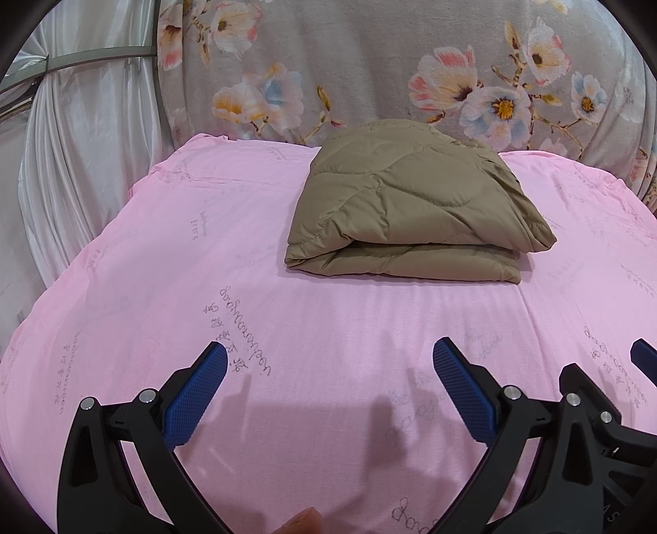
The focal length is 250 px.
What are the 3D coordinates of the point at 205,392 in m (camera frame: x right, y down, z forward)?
(-0.049, 0.050, 0.084)

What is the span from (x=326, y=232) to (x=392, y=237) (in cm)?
5.4

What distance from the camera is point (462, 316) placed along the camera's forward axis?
0.174 meters

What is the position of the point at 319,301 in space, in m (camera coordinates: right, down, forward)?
(-0.007, 0.028, 0.202)

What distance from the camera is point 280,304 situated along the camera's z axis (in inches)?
7.97

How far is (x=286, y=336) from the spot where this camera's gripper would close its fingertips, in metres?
0.057

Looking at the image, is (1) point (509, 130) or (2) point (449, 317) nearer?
(2) point (449, 317)

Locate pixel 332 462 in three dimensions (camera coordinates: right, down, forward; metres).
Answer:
(0.002, 0.104, 0.105)

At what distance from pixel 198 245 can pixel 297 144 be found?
46.7cm

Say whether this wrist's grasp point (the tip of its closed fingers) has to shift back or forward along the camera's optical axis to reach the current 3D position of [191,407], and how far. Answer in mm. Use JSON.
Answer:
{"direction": "back", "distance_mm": 60}

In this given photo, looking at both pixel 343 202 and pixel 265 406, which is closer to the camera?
pixel 265 406

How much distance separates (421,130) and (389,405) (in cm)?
31.1

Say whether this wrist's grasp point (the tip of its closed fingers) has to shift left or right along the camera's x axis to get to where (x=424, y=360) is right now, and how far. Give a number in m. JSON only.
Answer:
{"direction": "right", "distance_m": 0.063}

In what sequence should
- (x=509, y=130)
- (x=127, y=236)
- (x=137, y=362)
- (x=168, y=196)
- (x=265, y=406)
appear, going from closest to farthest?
1. (x=265, y=406)
2. (x=137, y=362)
3. (x=127, y=236)
4. (x=168, y=196)
5. (x=509, y=130)

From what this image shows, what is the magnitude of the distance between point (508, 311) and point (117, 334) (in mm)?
365

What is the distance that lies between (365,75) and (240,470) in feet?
2.240

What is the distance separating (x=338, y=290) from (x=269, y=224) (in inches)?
6.12

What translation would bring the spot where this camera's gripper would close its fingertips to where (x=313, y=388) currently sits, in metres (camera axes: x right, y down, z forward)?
(-0.009, 0.040, 0.012)

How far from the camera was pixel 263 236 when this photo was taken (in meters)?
0.293

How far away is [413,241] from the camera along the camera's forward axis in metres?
0.190

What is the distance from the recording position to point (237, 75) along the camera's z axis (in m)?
0.495

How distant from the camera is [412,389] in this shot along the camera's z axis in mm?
135

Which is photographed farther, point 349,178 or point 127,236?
point 127,236

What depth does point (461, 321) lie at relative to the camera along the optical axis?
6.70 inches

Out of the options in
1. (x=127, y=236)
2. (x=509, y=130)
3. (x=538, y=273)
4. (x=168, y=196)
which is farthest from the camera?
(x=509, y=130)

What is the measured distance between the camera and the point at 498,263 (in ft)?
0.626

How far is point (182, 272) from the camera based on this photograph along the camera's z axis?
25.1 cm
